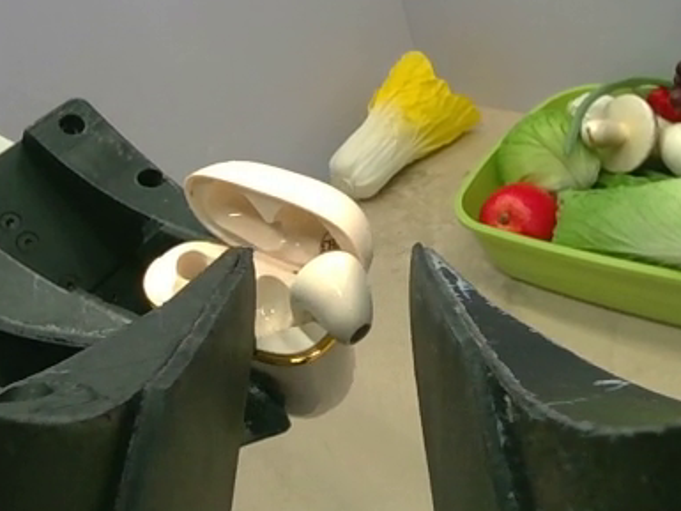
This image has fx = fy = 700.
* **sideways alignment to the white charging case at (290, 216):** Left by 0.8 cm
* **the white charging case at (290, 216) depth (from camera):** 15.8 cm
